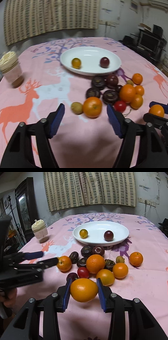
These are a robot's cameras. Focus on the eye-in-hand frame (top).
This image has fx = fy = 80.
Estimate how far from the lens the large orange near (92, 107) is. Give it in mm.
The camera is 149 millimeters from the large orange near (92, 107).
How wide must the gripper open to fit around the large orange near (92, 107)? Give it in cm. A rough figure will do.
Something like 4 centimeters.
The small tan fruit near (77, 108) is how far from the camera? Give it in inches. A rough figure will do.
6 inches, roughly.
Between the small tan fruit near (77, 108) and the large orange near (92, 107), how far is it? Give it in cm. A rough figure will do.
Approximately 3 centimeters.
